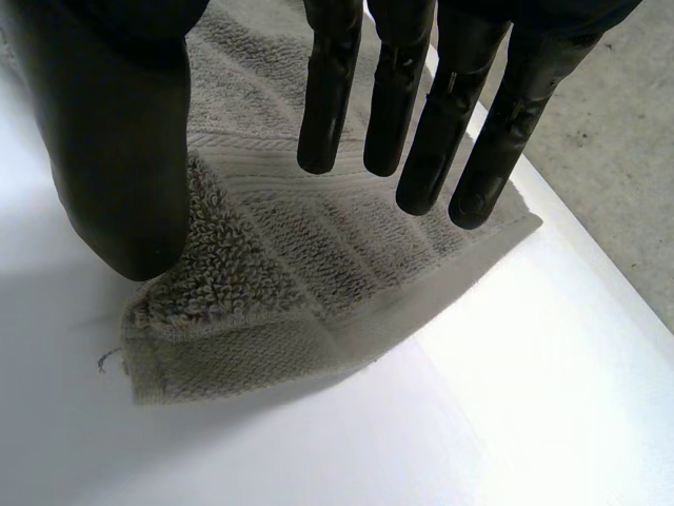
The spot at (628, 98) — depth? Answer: 55.7 centimetres
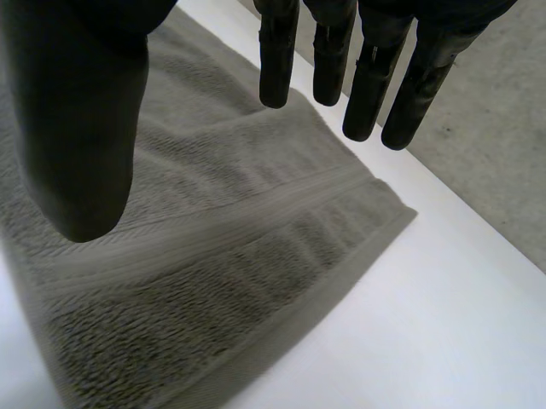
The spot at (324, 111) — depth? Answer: 60.4 centimetres
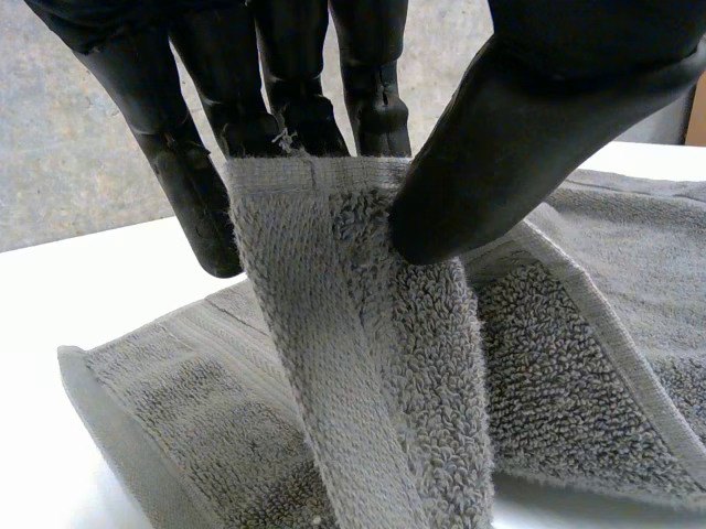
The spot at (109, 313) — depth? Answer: 40.6 centimetres
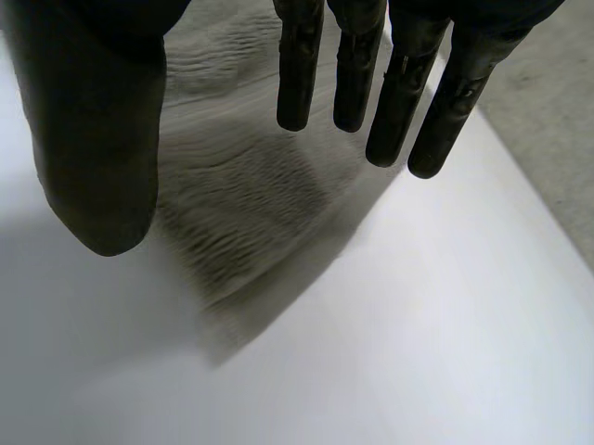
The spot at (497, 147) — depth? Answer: 56.2 centimetres
